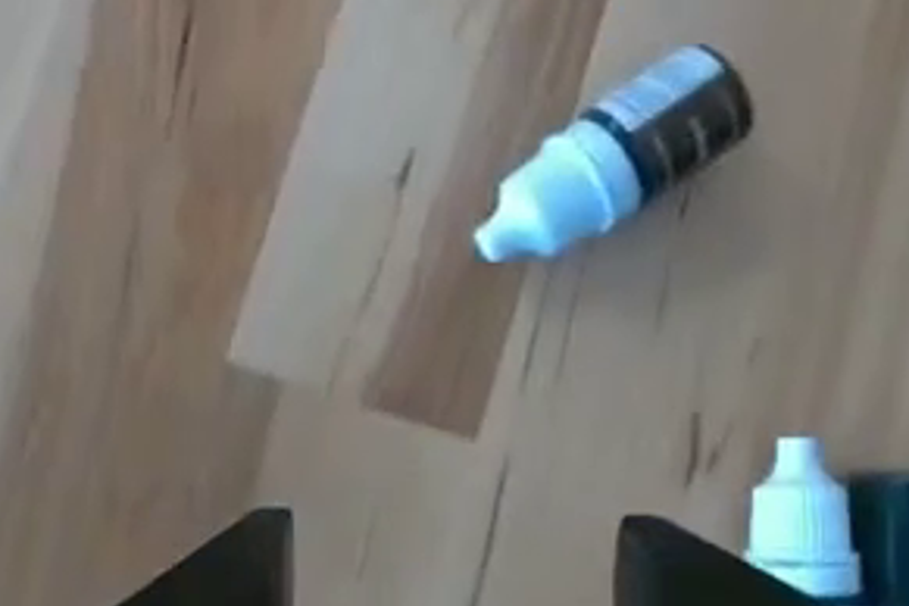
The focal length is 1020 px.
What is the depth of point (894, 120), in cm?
18.3
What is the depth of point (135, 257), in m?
0.168
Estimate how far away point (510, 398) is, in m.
0.173
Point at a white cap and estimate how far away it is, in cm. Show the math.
Pixel: (801, 541)
Edges: (751, 518), (848, 518)
Apparent span = 848 - 751 = 97 px
True span ≈ 1.5 cm
Distance = focal length · true span / apparent span = 1020 · 1.5 / 97 = 15.8 cm
